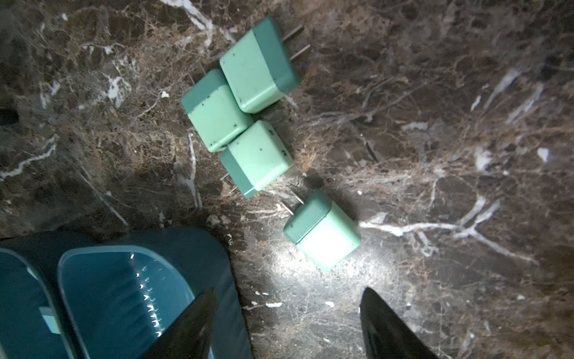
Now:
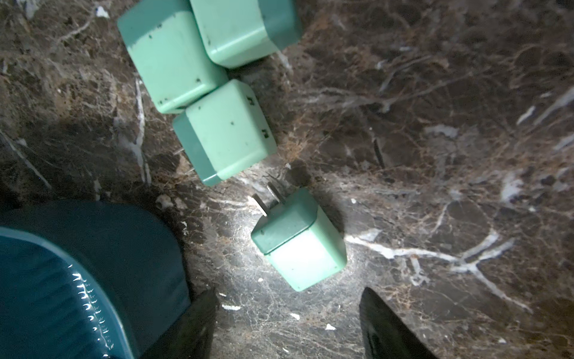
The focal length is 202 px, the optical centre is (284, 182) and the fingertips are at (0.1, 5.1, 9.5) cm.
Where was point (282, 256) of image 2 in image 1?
[309, 243]
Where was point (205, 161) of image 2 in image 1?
[245, 179]
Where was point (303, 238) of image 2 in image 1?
[323, 224]
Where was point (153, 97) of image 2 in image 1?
[205, 142]
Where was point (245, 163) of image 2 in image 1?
[273, 176]
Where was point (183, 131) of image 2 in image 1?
[228, 160]
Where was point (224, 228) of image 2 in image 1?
[261, 234]
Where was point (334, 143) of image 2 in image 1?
[336, 150]
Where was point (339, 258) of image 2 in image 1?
[355, 237]
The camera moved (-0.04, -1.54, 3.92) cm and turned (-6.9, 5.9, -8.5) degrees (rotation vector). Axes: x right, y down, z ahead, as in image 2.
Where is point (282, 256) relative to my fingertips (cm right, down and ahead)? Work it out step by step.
Match in image 1: (309, 243)
Lens distortion: small
Without the rotation = (309, 243) rotated by (6.9, -5.9, 8.5) degrees = (281, 218)
Shift in y = 218 - 256 = -38 px
Pixels from centre = 218 - 182 = 36 px
Depth = (focal length * move down - pixels from centre * move ahead) / shift = (202 * (-1.54) - 36 * 3.92) / (-38) = (-311.08 - 141.12) / (-38) = -452.2 / (-38) = 11.9 cm
Right of the camera ≈ -0.1 cm
Down from the camera ≈ 4.1 cm
From the fingertips = (right, down, depth) - fingertips = (-0.1, 4.1, 11.9) - (0.1, 5.1, 9.5) = (-0.2, -1.0, 2.4) cm
If I closed now, would that point be between the fingertips? no
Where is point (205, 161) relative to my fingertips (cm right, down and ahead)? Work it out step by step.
Match in image 1: (245, 179)
Lens distortion: small
Without the rotation = (245, 179) rotated by (6.9, -5.9, 8.5) degrees = (225, 147)
Shift in x = 225 - 205 = 20 px
Pixels from centre = 225 - 284 = -59 px
Depth = (focal length * move right - pixels from centre * move ahead) / shift = (202 * (-0.04) - (-59) * 3.92) / 20 = (-8.08 - (-231.28)) / 20 = 223.2 / 20 = 11.2 cm
Right of the camera = (x - centre x) * depth / focal length = (205 - 284) * 11.2 / 202 = -4.4 cm
Down from the camera = (y - centre y) * depth / focal length = (161 - 182) * 11.2 / 202 = -1.2 cm
From the fingertips = (right, down, depth) - fingertips = (-4.4, -1.2, 11.2) - (0.1, 5.1, 9.5) = (-4.5, -6.3, 1.7) cm
If I closed now, would that point be between the fingertips? no
